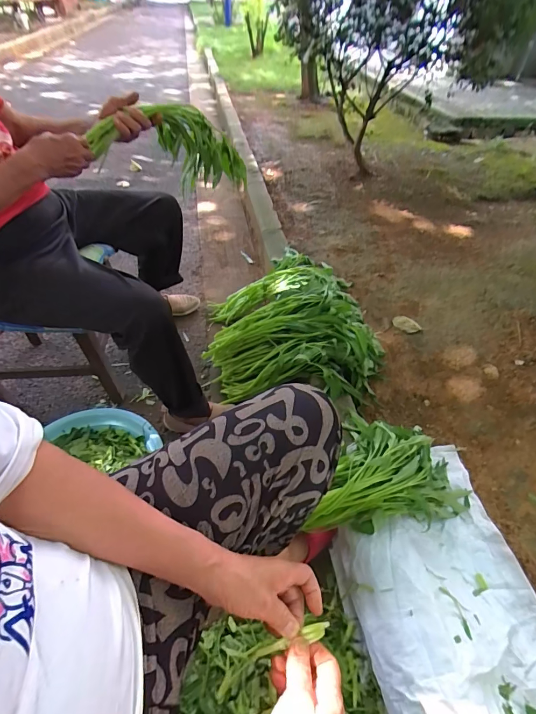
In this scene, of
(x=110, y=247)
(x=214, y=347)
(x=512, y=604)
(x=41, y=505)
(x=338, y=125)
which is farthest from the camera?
(x=338, y=125)

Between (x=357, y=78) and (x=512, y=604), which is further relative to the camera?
(x=357, y=78)

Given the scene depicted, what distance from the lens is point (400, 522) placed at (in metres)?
0.69

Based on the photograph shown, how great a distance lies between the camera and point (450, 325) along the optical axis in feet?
3.85

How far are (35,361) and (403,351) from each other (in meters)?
1.09

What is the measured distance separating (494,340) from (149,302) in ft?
3.32

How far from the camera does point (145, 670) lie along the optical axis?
1.059 ft

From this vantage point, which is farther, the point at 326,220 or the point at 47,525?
the point at 326,220

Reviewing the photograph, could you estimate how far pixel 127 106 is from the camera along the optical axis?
0.68 m

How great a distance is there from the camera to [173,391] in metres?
0.79

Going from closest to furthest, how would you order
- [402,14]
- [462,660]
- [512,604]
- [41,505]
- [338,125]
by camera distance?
[41,505]
[462,660]
[512,604]
[402,14]
[338,125]

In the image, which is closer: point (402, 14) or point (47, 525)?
point (47, 525)

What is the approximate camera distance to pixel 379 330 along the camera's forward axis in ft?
3.80

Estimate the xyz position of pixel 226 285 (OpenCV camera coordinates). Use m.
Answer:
(-0.157, -0.274, 1.404)

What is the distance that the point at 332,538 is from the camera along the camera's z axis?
788 millimetres

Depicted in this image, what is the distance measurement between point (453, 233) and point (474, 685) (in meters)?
1.58

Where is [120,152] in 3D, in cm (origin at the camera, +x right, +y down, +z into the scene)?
(-81.8, -113.6, 204.4)

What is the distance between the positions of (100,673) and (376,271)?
133.3 centimetres

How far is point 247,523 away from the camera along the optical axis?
423 mm

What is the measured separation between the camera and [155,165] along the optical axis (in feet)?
6.50

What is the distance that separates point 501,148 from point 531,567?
2.42 meters

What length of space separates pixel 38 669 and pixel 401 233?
171.2cm

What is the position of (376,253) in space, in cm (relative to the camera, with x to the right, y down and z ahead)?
(43.0, -41.1, 145.9)
